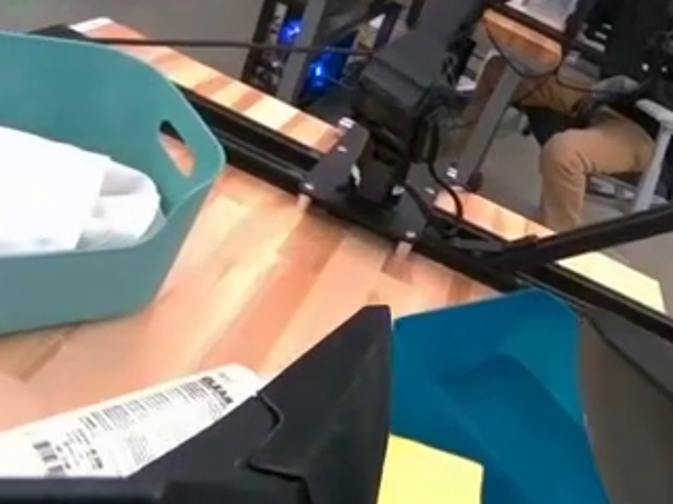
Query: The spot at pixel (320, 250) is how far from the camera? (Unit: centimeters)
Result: About 62.7 centimeters.
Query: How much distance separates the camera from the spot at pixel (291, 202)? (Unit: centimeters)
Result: About 67.8 centimeters.
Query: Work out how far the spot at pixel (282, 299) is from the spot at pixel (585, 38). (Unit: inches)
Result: About 68.6 inches.
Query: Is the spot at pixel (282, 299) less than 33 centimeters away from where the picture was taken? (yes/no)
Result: No.
